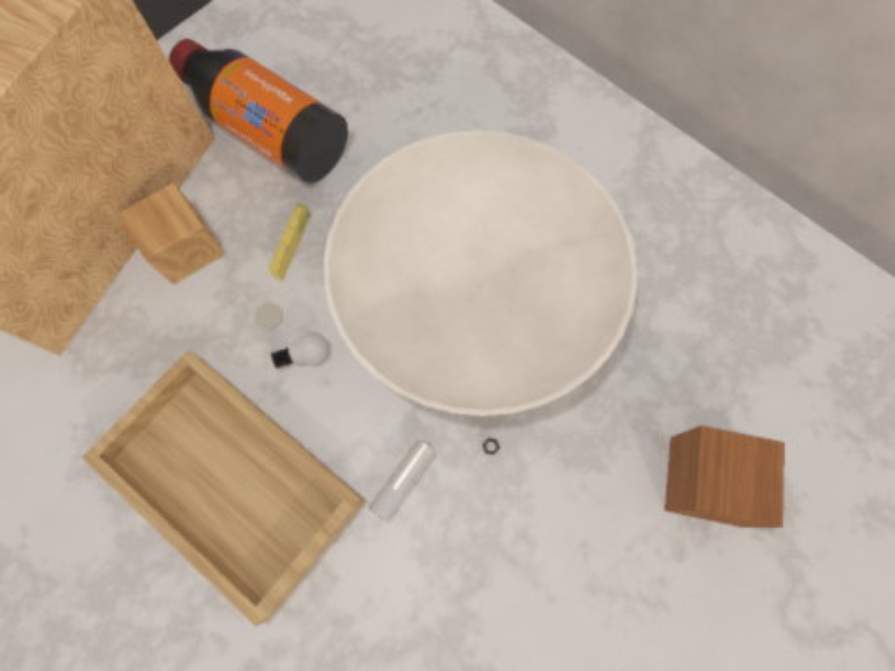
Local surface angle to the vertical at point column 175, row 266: 0°
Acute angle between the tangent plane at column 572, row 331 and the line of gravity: 47°
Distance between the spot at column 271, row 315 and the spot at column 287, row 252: 0.04m
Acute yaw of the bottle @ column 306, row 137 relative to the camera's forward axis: 54°
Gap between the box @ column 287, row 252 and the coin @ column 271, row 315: 0.02m
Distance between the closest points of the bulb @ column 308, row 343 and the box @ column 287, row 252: 0.05m
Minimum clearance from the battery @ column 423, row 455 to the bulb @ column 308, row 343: 0.08m
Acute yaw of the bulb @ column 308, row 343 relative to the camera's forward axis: 70°
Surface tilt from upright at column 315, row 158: 0°
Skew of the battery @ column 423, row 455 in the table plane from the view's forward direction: 35°
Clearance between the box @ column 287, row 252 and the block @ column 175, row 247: 0.04m
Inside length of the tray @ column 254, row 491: 0.13m
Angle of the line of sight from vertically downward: 19°
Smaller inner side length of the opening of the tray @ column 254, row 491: 0.07m
